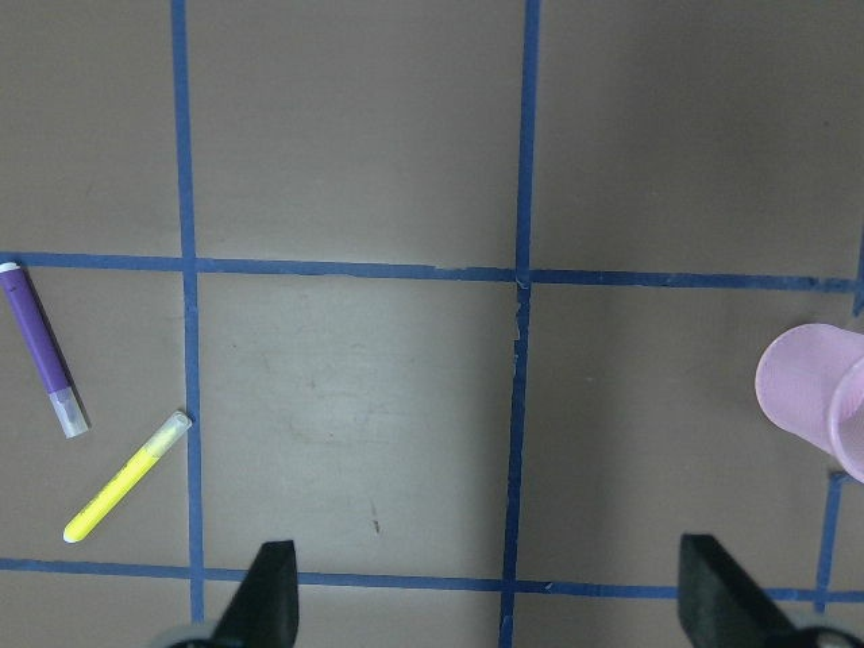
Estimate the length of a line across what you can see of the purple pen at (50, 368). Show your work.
Physical size ≈ 13.2 cm
Edges: (6, 263), (78, 434)
Apparent size = √((78 − 6)² + (434 − 263)²) = 186 px
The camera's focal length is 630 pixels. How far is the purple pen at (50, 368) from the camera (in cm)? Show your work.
Depth = focal length × physical size / apparent size = 630 × 13.2 / 186 = 44.7 cm
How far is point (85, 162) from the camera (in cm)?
44.2
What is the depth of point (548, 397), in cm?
46.1
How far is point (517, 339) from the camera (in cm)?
45.5
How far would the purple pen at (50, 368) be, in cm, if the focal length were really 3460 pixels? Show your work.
Depth = focal length × physical size / apparent size = 3460 × 13.2 / 186 = 245.5 cm
